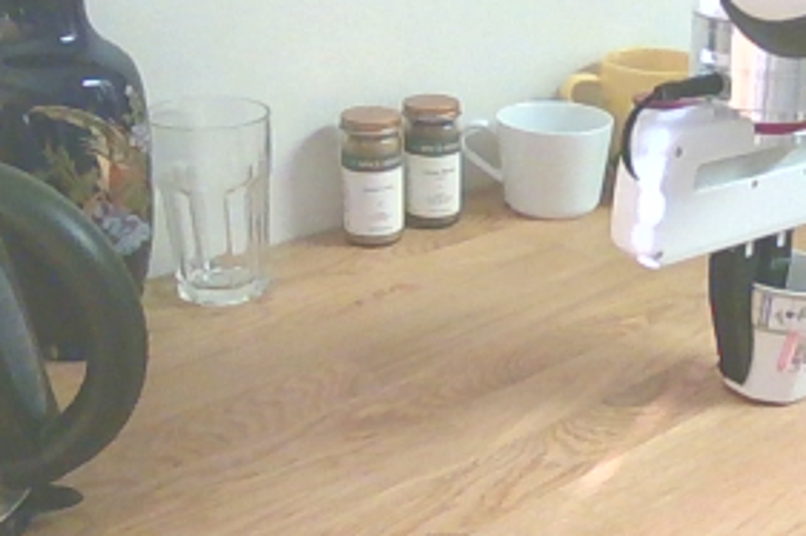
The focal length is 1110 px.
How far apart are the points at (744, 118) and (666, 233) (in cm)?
7.7
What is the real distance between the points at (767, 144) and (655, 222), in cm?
8.9
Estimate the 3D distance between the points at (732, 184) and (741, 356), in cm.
12.1
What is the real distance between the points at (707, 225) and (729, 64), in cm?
8.7
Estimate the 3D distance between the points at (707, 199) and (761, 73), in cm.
7.3
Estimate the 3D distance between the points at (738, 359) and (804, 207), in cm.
10.2
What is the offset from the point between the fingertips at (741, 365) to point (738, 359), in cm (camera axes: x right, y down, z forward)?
-0.4, -0.5, -1.6
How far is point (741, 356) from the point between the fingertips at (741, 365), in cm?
2.1
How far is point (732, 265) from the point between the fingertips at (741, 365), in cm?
8.0
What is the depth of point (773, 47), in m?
0.482
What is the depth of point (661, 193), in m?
0.581
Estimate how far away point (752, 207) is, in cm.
62.9
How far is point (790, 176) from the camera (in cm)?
64.0
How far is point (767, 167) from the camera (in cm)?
62.6
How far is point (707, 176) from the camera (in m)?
0.602
